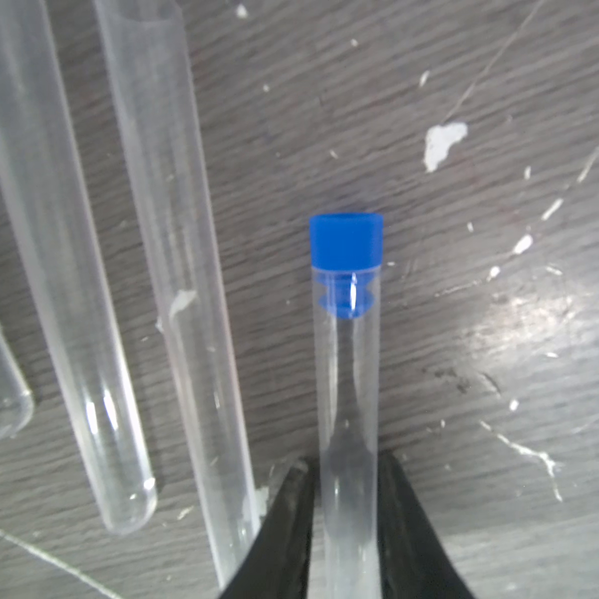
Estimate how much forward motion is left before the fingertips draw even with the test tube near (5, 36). 27 millimetres
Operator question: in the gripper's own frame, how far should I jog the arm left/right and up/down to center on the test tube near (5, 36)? Left by 73 millimetres, up by 102 millimetres
